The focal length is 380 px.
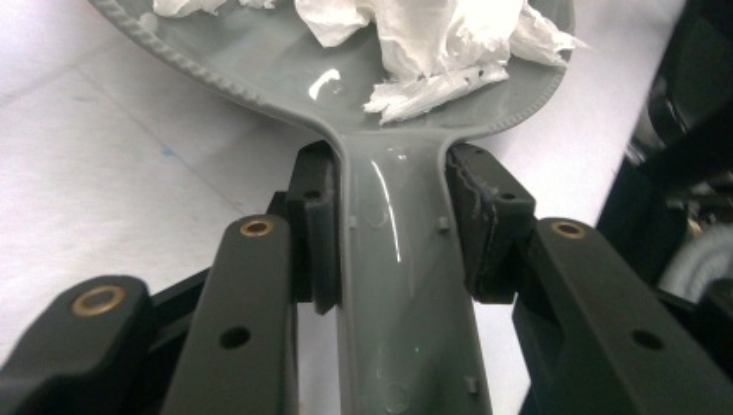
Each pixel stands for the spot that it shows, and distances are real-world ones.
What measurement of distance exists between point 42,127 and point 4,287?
0.162 ft

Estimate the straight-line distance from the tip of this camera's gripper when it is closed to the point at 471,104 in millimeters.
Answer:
46

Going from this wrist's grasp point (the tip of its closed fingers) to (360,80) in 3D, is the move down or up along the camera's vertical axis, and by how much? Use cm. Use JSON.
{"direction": "up", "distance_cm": 3.8}

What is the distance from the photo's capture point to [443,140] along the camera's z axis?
103 millimetres

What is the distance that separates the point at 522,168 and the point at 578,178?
0.116ft

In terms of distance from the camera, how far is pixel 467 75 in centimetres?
12.2

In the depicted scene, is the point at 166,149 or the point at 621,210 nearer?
the point at 166,149

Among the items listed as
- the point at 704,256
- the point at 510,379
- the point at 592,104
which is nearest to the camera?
the point at 510,379

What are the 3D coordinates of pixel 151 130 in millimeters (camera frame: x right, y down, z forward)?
(-73, -26, 127)

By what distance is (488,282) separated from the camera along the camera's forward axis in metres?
0.081

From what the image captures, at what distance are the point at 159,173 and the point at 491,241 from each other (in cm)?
10.7

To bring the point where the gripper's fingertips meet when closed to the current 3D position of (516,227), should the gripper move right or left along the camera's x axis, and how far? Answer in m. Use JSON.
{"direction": "right", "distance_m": 0.026}

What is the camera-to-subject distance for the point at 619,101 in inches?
8.84

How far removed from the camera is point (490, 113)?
0.404 feet

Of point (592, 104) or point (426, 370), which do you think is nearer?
point (426, 370)

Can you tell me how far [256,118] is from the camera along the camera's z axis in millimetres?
142

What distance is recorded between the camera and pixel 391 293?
81 mm

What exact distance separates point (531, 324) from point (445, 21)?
0.303ft

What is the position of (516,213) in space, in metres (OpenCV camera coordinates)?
(0.030, 0.001, 0.075)

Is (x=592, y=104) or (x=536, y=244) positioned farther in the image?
(x=592, y=104)

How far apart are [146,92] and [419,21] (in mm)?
97

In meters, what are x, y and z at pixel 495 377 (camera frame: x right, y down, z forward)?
(0.049, 0.064, 0.141)

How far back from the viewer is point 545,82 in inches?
5.26

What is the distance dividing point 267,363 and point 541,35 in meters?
0.139

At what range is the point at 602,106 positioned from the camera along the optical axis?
0.216 meters

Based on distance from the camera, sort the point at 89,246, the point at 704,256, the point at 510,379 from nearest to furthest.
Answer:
1. the point at 89,246
2. the point at 510,379
3. the point at 704,256

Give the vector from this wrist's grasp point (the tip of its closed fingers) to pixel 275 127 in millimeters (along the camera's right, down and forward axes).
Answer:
(-39, -26, 36)
